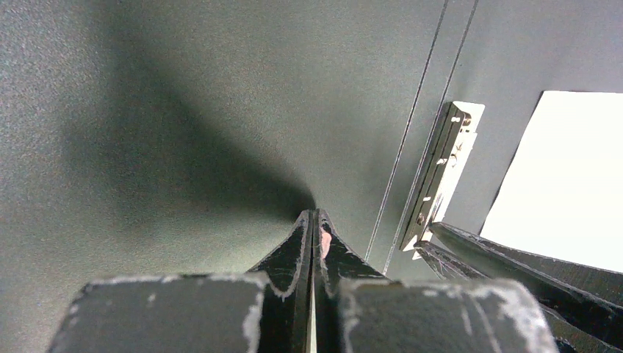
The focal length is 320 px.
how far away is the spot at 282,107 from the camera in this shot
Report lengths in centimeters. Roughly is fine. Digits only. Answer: 12
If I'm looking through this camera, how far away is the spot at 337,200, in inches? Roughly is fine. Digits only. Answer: 6
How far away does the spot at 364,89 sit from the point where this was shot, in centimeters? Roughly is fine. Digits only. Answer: 13
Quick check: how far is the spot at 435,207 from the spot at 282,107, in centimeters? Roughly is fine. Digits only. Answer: 13
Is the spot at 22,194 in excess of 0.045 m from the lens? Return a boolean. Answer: True
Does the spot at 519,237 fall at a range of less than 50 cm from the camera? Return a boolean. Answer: True
